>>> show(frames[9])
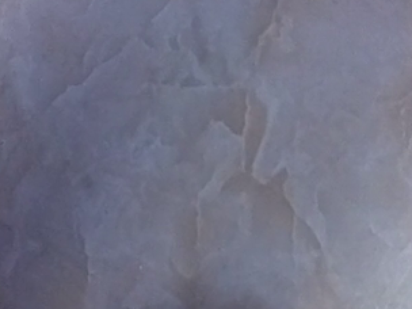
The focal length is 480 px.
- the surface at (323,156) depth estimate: 0.140 meters
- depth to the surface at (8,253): 0.150 meters
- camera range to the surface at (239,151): 0.144 meters
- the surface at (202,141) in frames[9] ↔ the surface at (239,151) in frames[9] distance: 0.012 meters
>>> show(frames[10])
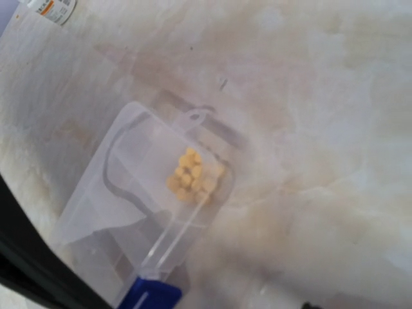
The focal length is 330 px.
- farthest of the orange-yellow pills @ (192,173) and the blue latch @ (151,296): the orange-yellow pills
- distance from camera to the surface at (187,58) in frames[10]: 0.171 meters
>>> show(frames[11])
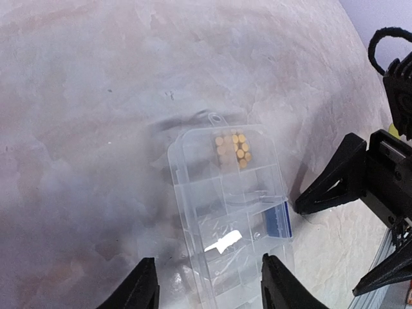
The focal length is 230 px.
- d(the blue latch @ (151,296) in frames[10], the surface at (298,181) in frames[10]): 0.070 meters
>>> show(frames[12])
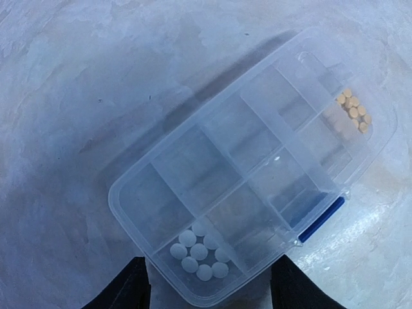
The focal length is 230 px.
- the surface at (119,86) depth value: 0.116 meters
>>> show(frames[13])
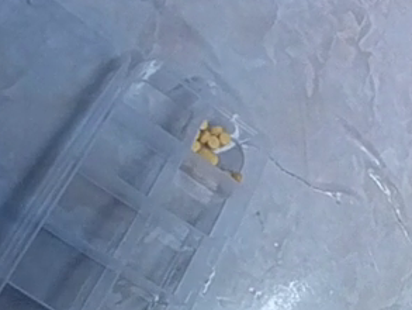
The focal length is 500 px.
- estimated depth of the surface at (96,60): 0.199 meters
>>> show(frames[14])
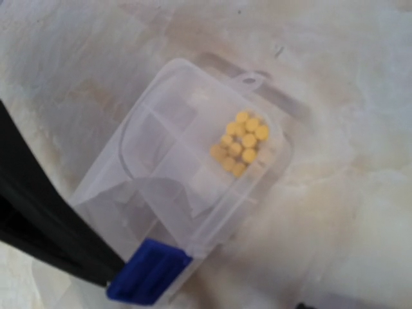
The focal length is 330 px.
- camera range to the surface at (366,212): 0.096 meters
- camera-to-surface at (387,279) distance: 0.086 meters
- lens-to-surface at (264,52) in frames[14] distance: 0.137 meters
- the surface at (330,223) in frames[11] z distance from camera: 0.198 meters
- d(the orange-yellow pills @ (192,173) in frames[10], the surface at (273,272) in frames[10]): 0.056 meters
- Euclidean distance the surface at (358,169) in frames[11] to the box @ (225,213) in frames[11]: 0.112 meters
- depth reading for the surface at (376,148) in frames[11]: 0.156 meters
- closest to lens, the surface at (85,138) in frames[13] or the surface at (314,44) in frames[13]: the surface at (85,138) in frames[13]
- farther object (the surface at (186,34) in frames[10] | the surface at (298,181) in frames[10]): the surface at (186,34) in frames[10]
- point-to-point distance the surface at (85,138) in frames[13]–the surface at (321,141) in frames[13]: 0.117 meters
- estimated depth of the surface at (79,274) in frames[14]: 0.111 meters
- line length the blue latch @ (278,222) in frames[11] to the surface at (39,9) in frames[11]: 0.214 meters
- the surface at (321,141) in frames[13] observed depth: 0.242 meters
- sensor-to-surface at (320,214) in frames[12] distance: 0.098 meters
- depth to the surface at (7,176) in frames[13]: 0.172 meters
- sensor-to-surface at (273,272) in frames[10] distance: 0.109 meters
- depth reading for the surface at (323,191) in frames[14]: 0.106 meters
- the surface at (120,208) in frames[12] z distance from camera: 0.108 meters
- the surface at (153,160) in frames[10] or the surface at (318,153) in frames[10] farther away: the surface at (153,160) in frames[10]
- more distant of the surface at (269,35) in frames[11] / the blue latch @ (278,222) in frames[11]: the surface at (269,35) in frames[11]
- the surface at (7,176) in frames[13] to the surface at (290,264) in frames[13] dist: 0.126 meters
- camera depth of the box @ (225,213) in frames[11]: 0.138 meters
